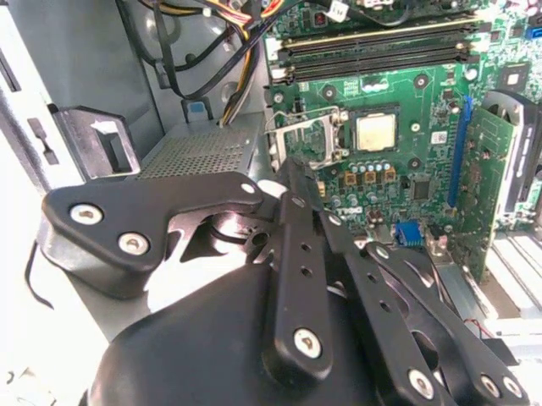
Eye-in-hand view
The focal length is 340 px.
[request] How long would a straight line from point x=325, y=27 to point x=372, y=366 be? Answer in centimeters.
[reply] 25.1 cm
[request] Give me the direct distance from point x=217, y=320 to point x=244, y=177. Answer in centimeters.
[reply] 6.1 cm
[request] From where this photo was taken, how far away is point x=57, y=144? Answer in centimeters.
[reply] 16.0 cm
[request] Please give distance of point x=57, y=144 from point x=152, y=187. Answer in centimeters.
[reply] 10.1 cm
[request] Camera-to-point x=372, y=366 range? Answer in centimeters.
[reply] 7.2 cm
[request] Quick one: depth of point x=252, y=108? Answer in centimeters.
[reply] 30.6 cm
[request] How far back is point x=152, y=187 relative to point x=217, y=320, as seen by the camera? Answer in centimeters.
[reply] 2.3 cm
